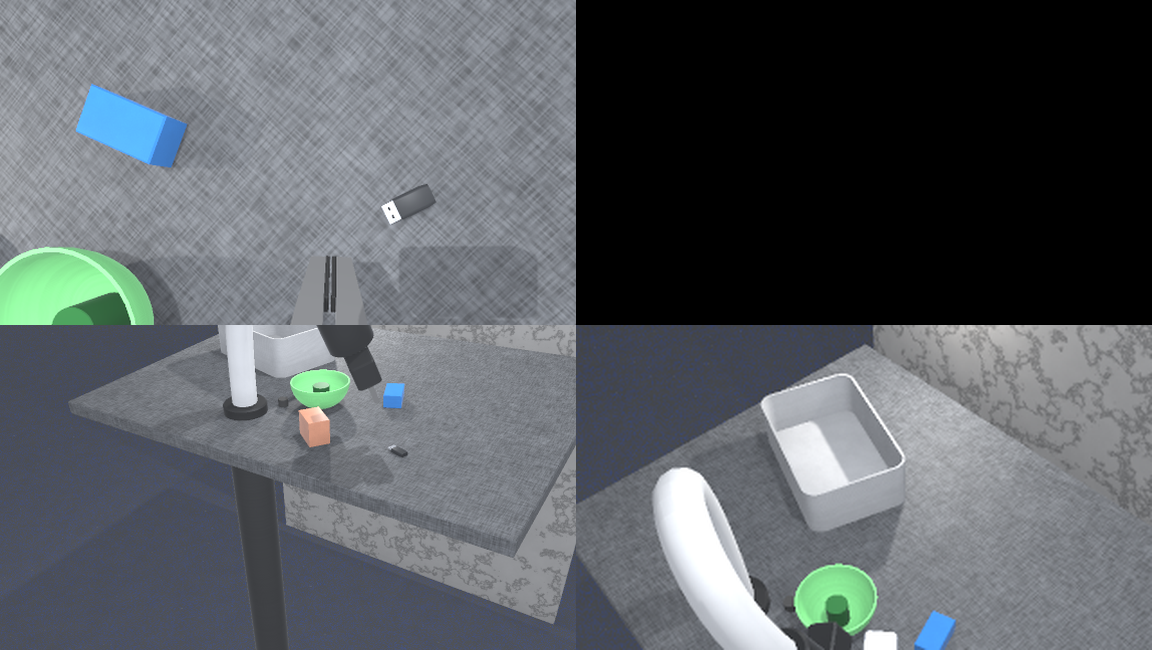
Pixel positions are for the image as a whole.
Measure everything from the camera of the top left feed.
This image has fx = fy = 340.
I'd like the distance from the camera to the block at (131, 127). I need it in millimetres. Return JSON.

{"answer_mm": 238}

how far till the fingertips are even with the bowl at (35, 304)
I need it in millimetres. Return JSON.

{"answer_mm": 65}

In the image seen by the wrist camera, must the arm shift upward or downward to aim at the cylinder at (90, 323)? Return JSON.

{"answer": "down"}

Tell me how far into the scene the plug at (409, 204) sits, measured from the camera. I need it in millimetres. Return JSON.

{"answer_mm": 235}

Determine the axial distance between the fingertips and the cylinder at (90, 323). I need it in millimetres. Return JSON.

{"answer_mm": 37}

